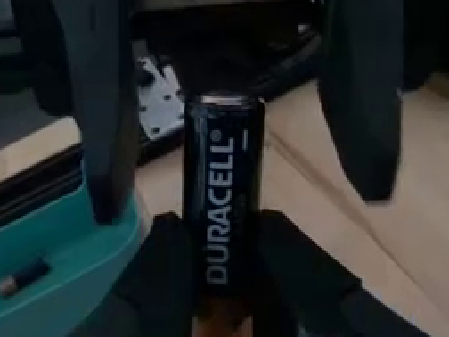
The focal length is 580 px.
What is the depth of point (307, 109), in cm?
56.9
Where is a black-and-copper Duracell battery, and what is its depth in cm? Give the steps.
Position in the image: (221, 115)
Edges: (187, 229), (254, 232)
Apparent size = sqrt((254 - 187)**2 + (232 - 229)**2) = 67 px
Actual size ~ 1.1 cm
Distance = focal length * actual size / apparent size = 580 * 1.1 / 67 = 9.5 cm
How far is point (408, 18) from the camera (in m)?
0.141
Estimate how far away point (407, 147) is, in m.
0.474
